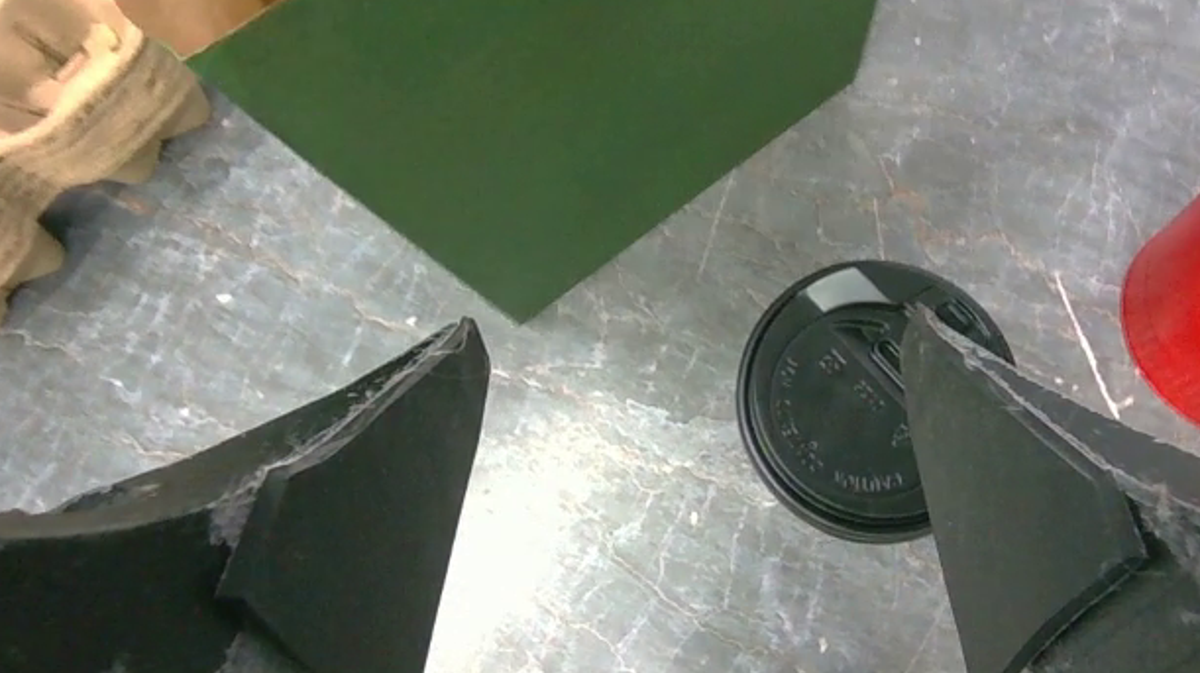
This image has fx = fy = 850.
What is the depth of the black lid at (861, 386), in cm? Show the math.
Real span ≈ 8.5 cm
Edge pixels: (799, 516), (918, 269)
Span in pixels = √((918 − 799)² + (516 − 269)²) = 274 px
Depth = focal length × real span ÷ span in pixels = 850 × 8.5 ÷ 274 = 26.4 cm
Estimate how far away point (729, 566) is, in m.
0.360
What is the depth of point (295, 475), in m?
0.081
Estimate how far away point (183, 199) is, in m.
0.461
